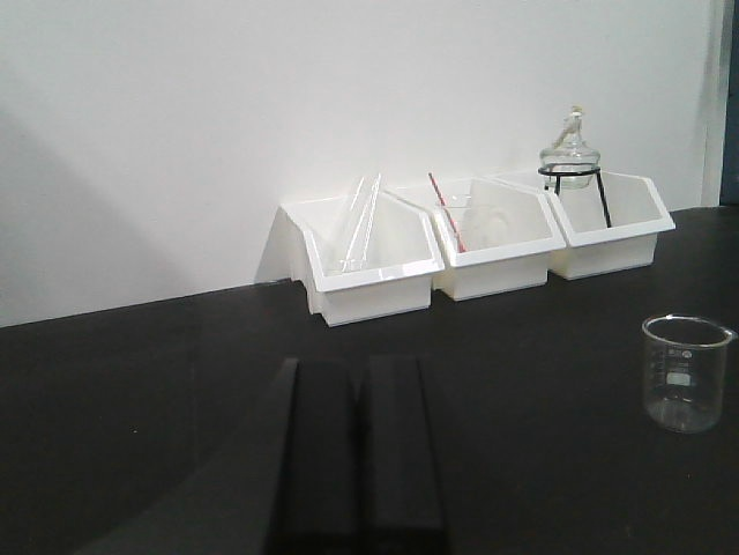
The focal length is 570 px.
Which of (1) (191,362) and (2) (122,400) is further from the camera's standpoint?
(1) (191,362)

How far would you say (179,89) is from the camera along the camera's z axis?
74.2 cm

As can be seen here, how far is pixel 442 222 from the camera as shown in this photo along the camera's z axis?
26.86 inches

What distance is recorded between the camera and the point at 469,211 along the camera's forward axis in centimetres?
87.5

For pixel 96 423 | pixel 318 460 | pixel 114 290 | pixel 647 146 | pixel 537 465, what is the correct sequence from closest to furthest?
pixel 318 460 < pixel 537 465 < pixel 96 423 < pixel 114 290 < pixel 647 146

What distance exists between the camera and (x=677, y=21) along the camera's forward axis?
3.029ft

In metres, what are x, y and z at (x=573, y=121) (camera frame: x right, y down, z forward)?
(0.291, -0.174, 0.768)

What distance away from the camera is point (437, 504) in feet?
0.244

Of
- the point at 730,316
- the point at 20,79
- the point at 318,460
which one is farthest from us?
the point at 20,79

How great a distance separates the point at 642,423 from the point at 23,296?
72.8 centimetres

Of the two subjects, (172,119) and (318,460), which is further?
(172,119)

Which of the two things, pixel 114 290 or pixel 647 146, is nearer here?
pixel 114 290

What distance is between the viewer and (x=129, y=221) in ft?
2.512

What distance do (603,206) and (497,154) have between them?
7.07 inches

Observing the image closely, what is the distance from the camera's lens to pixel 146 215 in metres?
0.770

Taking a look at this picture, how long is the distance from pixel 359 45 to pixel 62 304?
53.4cm

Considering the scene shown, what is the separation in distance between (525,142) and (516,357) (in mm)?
463

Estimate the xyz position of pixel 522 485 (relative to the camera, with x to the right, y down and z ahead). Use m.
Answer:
(0.110, 0.155, 0.380)

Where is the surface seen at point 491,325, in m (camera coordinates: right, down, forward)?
(0.147, 0.080, 0.623)

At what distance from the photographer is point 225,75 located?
754 mm

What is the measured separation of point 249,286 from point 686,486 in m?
0.595

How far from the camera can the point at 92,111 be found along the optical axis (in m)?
0.721

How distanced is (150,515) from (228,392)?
0.487m
